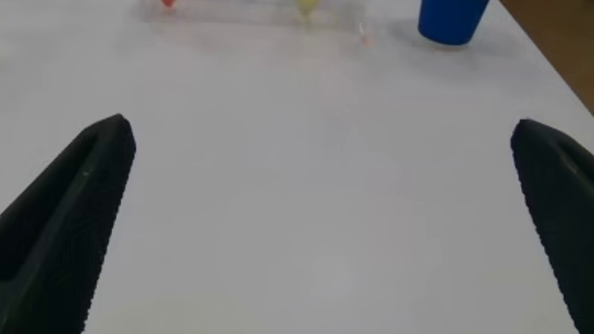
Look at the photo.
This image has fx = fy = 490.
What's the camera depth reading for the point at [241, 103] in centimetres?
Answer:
43.3 centimeters from the camera.
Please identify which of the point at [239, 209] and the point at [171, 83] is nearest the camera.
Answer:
The closer one is the point at [239, 209].
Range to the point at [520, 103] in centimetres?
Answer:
47.6 centimeters from the camera.
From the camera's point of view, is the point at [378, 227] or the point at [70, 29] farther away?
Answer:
The point at [70, 29] sits farther back.
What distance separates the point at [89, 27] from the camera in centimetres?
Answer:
Around 51.3 centimeters.
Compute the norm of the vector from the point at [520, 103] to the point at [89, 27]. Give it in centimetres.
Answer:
I'd say 44.7 centimeters.
